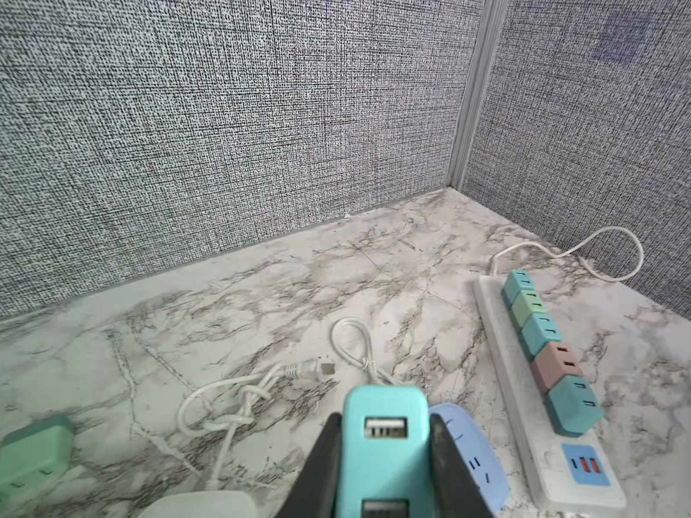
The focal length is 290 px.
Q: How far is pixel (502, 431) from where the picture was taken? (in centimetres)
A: 30.2cm
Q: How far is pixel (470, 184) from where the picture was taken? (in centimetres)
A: 78.5cm
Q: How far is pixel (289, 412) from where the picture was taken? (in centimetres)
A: 32.5cm
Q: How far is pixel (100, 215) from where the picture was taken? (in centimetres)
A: 46.1cm
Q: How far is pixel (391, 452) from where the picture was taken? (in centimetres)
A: 6.4cm
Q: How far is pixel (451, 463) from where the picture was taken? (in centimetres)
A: 5.9cm
